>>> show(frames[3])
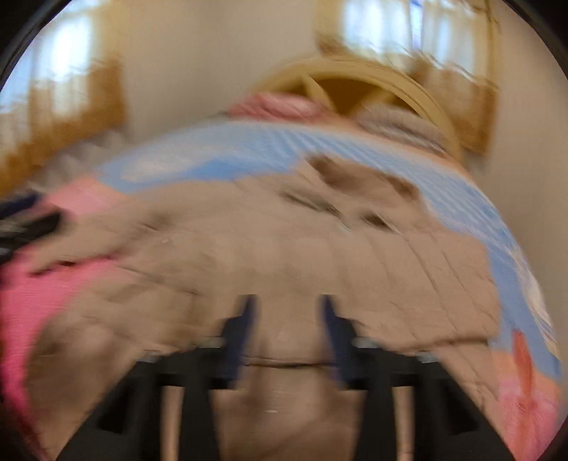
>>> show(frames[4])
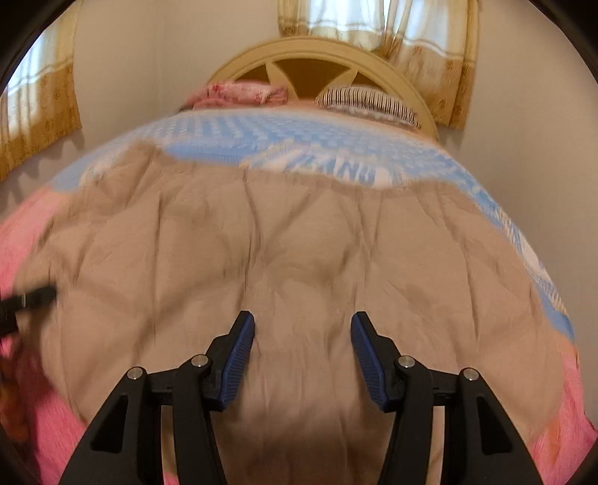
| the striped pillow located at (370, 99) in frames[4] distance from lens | 108.9 cm |
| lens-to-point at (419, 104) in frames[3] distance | 108.5 cm |
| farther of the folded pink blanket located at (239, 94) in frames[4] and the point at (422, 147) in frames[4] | The folded pink blanket located at (239, 94) in frames[4] |
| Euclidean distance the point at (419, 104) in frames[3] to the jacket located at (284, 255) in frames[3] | 162.2 cm |
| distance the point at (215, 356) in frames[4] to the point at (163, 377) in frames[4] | 2.2 cm |
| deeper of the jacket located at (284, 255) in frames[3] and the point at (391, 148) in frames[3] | The point at (391, 148) in frames[3] |
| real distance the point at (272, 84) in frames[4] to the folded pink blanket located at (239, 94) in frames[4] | 53.6 cm |
